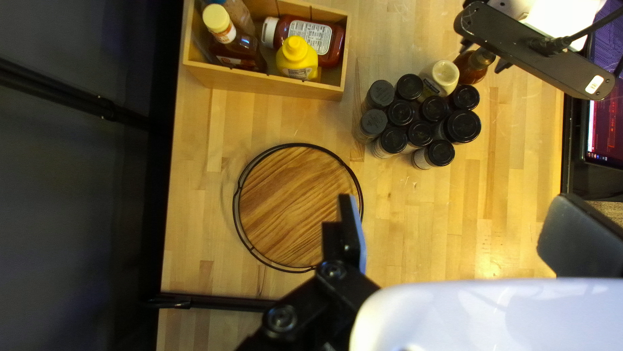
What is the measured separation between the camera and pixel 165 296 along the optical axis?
2.147ft

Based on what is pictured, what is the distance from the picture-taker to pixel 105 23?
2.308ft

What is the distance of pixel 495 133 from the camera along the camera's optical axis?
26.29 inches

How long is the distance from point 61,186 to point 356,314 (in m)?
0.687

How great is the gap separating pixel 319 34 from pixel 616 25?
23.82 inches

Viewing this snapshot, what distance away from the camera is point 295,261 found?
645 millimetres

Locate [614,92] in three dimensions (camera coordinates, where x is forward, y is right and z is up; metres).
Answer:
(0.694, 0.622, 0.184)

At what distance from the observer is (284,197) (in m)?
0.647

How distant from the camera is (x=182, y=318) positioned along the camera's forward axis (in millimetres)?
669

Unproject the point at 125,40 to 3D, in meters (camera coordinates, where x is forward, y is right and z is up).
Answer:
(0.770, -0.416, 0.320)

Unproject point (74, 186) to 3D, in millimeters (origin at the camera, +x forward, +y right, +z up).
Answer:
(635, -439, -9)

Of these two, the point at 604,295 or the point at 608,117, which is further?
the point at 608,117

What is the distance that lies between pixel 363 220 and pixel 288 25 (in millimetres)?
391

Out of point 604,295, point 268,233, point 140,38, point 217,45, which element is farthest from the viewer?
point 140,38

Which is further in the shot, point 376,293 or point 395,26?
point 395,26

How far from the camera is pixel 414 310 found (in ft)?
0.244

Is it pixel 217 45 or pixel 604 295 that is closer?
pixel 604 295

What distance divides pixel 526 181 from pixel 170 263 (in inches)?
28.26

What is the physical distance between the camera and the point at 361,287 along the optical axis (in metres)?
0.099

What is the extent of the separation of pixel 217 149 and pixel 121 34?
36.0 cm

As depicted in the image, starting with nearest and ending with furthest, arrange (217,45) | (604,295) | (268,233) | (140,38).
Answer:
(604,295)
(217,45)
(268,233)
(140,38)

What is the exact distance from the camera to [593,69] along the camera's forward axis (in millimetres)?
355

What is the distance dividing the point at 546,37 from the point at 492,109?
1.080 feet
